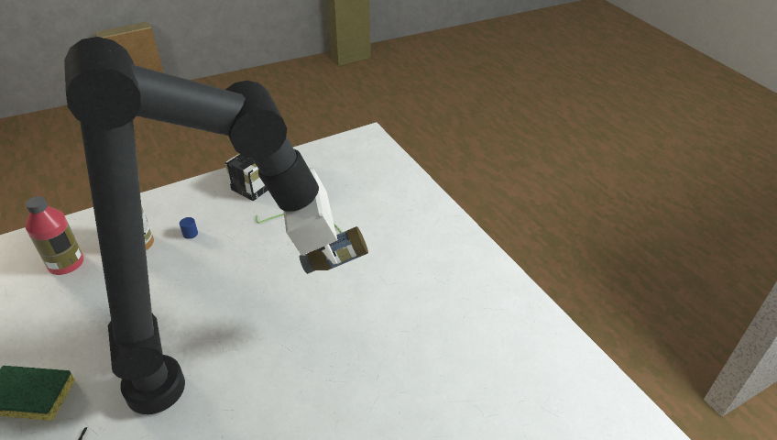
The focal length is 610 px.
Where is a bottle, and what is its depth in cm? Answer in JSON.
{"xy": [341, 251], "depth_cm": 87.1}
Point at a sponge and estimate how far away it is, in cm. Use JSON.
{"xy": [33, 391], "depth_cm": 89.8}
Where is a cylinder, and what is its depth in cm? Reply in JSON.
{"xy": [188, 227], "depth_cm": 116.1}
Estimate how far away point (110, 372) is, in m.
0.952
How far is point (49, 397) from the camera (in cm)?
89.1
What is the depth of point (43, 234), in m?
1.044
